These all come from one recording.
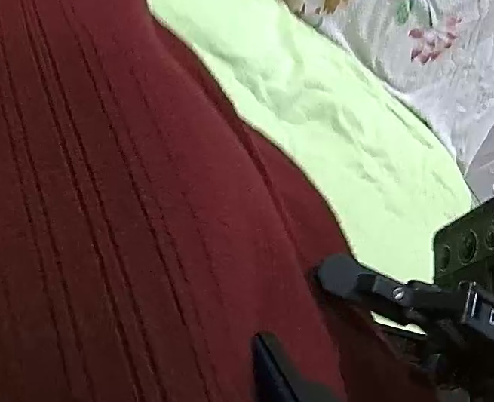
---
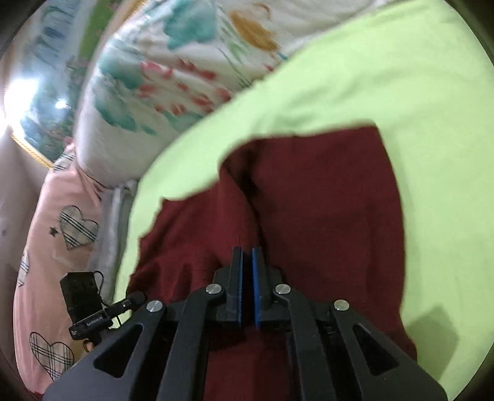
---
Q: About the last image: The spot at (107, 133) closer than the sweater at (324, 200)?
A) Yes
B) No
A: B)
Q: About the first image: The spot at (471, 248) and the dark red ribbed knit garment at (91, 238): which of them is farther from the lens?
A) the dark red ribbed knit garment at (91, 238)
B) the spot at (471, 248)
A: B)
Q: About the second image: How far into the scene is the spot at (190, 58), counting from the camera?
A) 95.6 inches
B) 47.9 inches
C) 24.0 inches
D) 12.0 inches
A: D)
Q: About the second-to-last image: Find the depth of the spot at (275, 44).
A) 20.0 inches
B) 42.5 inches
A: A)
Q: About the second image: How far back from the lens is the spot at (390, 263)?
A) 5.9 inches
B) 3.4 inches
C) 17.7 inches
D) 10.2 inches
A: B)
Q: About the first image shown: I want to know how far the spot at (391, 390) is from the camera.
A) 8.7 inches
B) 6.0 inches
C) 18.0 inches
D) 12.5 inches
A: A)
